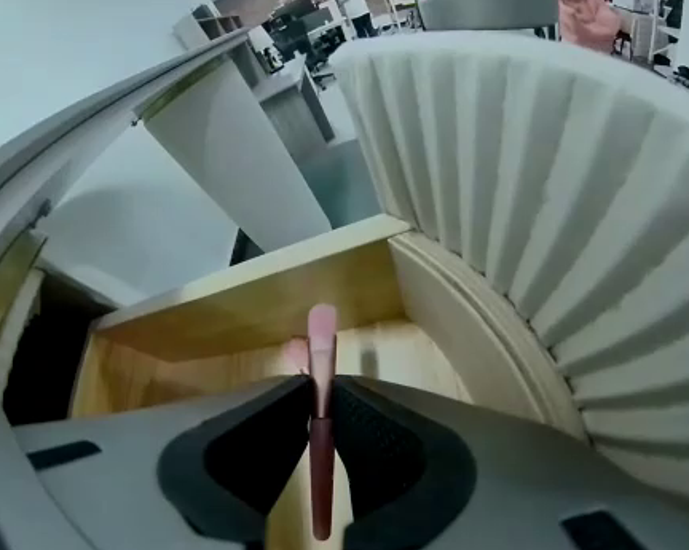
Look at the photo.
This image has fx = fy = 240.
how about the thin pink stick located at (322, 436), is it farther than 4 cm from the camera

yes

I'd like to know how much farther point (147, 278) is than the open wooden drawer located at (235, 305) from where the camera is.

46.8 cm

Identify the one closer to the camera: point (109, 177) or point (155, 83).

point (155, 83)

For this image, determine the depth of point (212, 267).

87.6 cm

